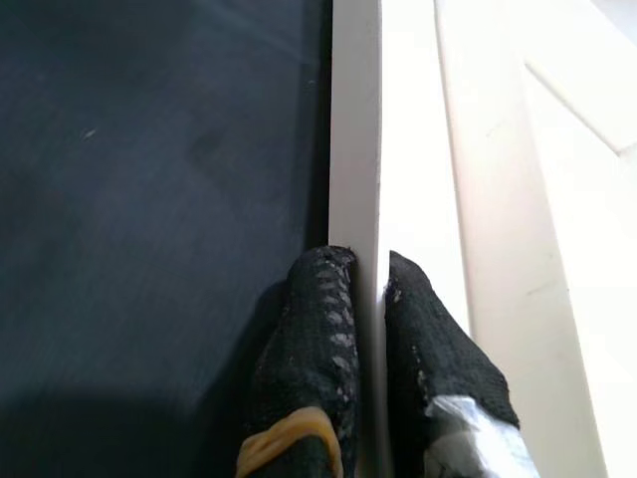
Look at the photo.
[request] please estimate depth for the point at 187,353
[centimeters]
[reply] about 9.6 cm
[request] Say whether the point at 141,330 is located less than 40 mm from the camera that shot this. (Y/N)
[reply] N
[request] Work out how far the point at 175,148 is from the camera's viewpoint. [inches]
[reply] about 4.7 in
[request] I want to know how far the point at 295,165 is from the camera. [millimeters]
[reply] about 139 mm
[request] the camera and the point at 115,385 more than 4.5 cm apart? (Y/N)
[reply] Y
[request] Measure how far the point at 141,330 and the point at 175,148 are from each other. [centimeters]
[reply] about 5.4 cm
